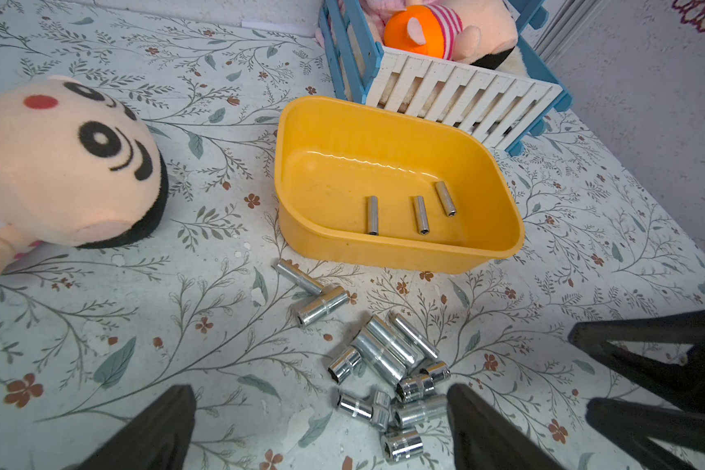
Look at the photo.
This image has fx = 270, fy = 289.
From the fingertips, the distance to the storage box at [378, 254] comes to 157 millimeters.
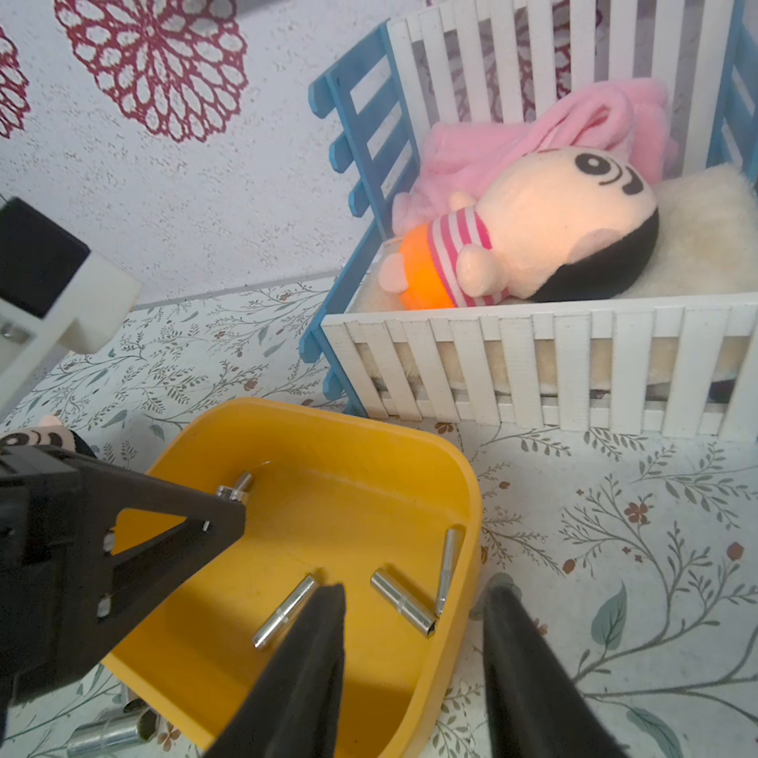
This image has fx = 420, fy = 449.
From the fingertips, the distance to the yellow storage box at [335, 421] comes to 202 millimeters.
